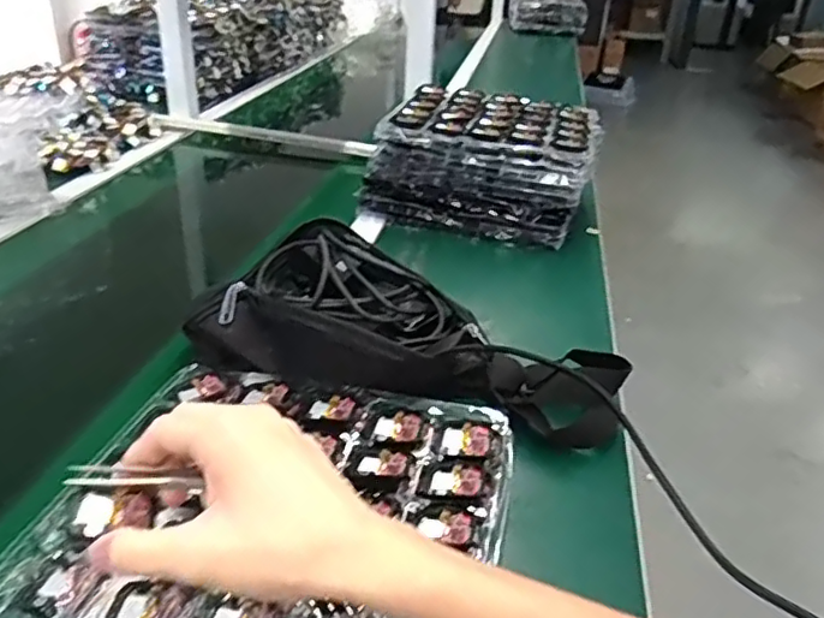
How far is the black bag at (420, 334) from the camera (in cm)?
60.5
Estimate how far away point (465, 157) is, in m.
0.95
